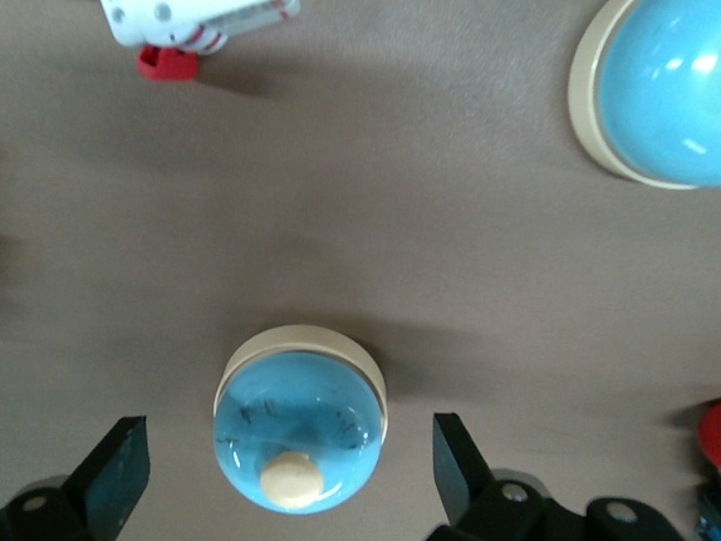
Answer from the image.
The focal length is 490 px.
Operator: what is distance of the glossy blue dome-shaped bell at column 300, row 398 to the camera
Answer in a sentence.
Robot: The distance from the camera to the glossy blue dome-shaped bell at column 300, row 398 comes out to 0.152 m.
Operator: How far does the glossy blue dome-shaped bell at column 300, row 398 sit to either side of the jaws? Answer in a sentence.
Robot: The off-center distance of the glossy blue dome-shaped bell at column 300, row 398 from the gripper centerline is 0.004 m right.
Operator: you need to point at the glossy blue dome-shaped bell at column 300, row 398 - up or down in your camera picture? Answer in a sentence.
Robot: Aiming the end effector at the glossy blue dome-shaped bell at column 300, row 398 requires, in the camera image, a move up.
